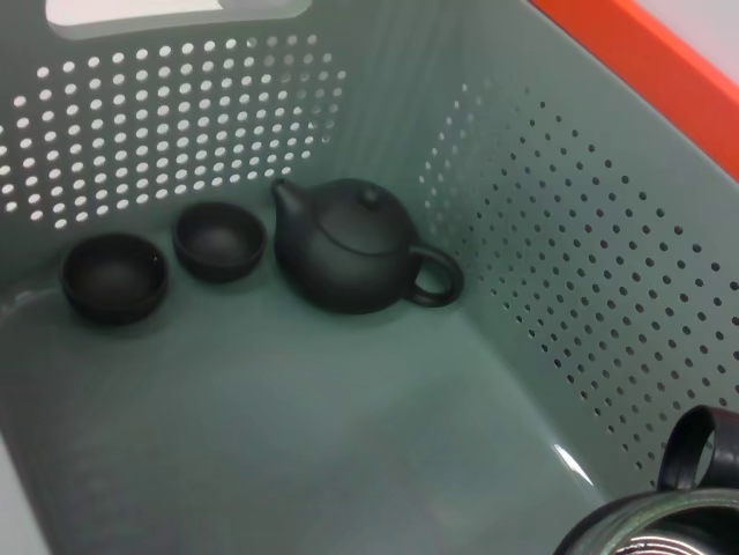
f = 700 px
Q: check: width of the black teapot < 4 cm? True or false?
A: False.
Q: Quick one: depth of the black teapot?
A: About 36.3 cm.
